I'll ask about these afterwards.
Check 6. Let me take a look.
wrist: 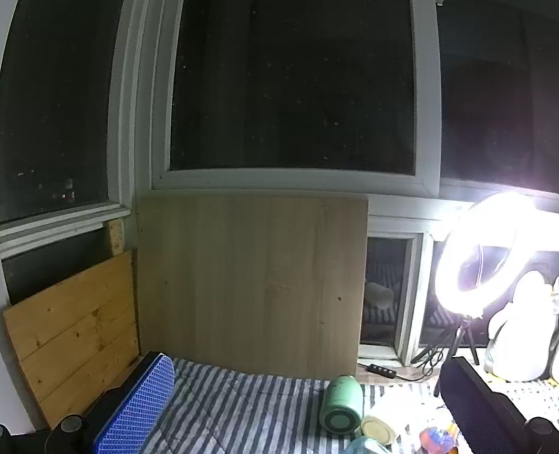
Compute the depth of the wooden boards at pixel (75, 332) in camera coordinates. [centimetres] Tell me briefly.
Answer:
Maybe 54 cm.
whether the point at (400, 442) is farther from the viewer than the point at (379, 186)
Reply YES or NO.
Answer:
NO.
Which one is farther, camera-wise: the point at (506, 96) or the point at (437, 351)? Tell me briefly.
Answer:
The point at (437, 351) is further.
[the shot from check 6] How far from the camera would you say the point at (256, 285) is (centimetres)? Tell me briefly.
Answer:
I'd estimate 70 cm.
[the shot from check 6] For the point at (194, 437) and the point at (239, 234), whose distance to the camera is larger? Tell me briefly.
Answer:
the point at (239, 234)
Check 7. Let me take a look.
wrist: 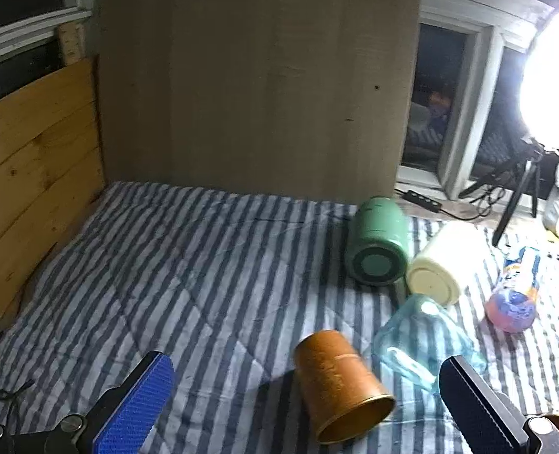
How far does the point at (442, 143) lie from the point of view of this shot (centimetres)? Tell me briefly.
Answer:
Looks like 56 cm.
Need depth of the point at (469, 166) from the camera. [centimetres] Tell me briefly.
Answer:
Its depth is about 53 cm.
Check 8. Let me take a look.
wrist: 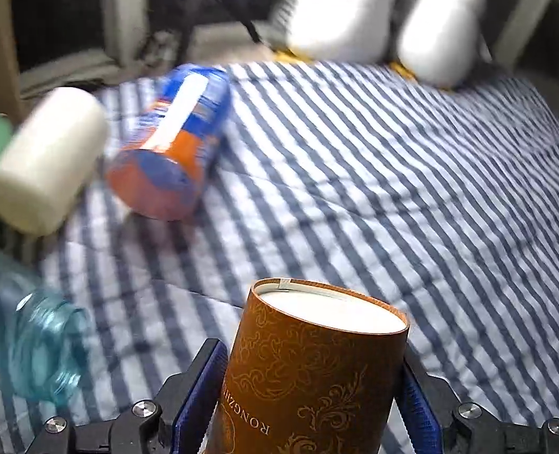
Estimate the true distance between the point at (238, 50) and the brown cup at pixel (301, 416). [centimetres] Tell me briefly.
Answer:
48 cm or so.
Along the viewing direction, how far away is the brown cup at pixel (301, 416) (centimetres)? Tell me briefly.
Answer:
Approximately 7 cm.
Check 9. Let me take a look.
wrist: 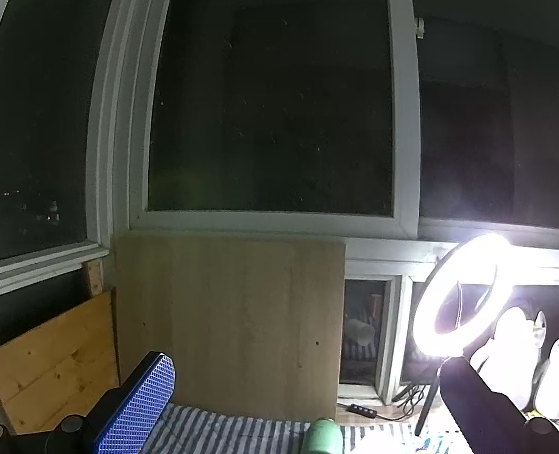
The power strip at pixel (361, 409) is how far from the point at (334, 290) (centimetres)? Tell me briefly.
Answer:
My estimate is 32 cm.
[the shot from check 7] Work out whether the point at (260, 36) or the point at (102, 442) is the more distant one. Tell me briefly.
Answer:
The point at (260, 36) is the more distant one.
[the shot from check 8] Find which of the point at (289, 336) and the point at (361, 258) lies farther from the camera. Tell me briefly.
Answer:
The point at (361, 258) is the farther one.
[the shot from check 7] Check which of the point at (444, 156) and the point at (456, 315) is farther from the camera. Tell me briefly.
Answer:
That would be the point at (444, 156).
